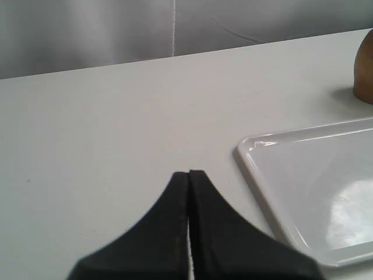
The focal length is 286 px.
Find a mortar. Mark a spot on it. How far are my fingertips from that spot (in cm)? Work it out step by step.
Where the fingertips would meet: at (189, 203), depth ≈ 12.0 cm
Mortar: at (366, 69), depth ≈ 41.3 cm
Ahead = object depth - fingertip depth = 41.3 - 12.0 = 29.3 cm
Right of the fingertips ≈ 25.6 cm
Down from the fingertips ≈ -11.4 cm
Total distance = sqrt(ahead^2 + right^2 + down^2) = sqrt(29.3^2 + 25.6^2 + (-11.4)^2) = 40.5 cm
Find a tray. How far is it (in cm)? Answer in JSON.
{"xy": [247, 152], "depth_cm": 36.3}
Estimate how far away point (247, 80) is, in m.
0.508
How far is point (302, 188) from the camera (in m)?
0.323
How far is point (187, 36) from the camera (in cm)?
65.0
